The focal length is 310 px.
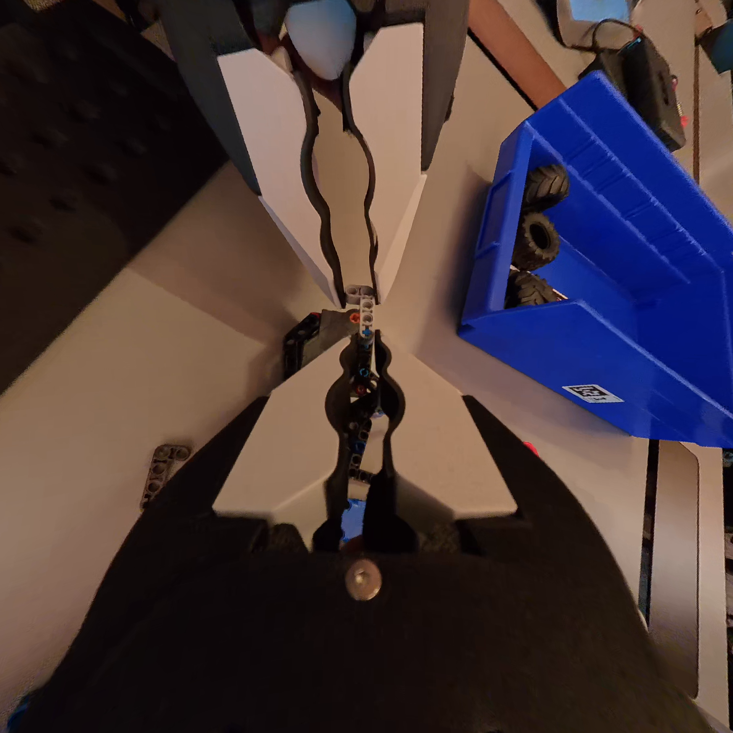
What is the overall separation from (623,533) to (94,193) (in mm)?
488

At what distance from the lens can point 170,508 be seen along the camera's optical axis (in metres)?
0.06

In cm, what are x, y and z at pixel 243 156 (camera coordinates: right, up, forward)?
(-4.6, 7.9, 11.5)

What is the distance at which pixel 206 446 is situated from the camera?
0.08 metres

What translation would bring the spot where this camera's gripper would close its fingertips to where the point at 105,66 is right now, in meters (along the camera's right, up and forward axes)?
(-0.137, 0.143, 0.009)

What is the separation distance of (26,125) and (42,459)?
0.15 meters

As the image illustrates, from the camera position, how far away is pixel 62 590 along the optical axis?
5.26 inches

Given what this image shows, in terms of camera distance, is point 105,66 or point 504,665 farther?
point 105,66

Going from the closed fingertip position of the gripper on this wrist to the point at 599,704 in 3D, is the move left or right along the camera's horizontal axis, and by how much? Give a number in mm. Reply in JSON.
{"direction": "right", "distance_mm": 28}

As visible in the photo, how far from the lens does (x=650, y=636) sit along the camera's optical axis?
29.6 cm

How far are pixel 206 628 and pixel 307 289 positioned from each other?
0.621 ft

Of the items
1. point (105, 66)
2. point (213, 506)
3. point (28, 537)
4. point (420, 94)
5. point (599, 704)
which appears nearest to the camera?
point (599, 704)

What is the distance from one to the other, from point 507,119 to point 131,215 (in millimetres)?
400

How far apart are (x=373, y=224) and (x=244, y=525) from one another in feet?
0.39

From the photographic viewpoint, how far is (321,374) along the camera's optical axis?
0.10 meters

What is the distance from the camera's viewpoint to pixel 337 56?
11.3cm

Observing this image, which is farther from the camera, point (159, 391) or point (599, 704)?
point (159, 391)

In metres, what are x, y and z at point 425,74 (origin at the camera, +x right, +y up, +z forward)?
(0.019, 0.096, 0.101)

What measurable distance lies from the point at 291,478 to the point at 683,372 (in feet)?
1.45

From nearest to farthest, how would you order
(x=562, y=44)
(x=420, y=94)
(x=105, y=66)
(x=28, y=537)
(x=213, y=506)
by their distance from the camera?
(x=213, y=506) < (x=420, y=94) < (x=28, y=537) < (x=105, y=66) < (x=562, y=44)

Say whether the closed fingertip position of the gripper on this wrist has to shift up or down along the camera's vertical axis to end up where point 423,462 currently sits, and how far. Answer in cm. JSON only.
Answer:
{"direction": "down", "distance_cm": 3.8}

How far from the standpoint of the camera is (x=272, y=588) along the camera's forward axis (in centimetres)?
4.8

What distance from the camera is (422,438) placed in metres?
0.08

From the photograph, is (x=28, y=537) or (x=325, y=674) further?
(x=28, y=537)

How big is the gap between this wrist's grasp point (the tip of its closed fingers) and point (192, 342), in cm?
10.1

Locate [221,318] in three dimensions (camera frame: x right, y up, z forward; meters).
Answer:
(-0.086, 0.028, 0.183)

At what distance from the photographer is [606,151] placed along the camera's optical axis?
0.27m
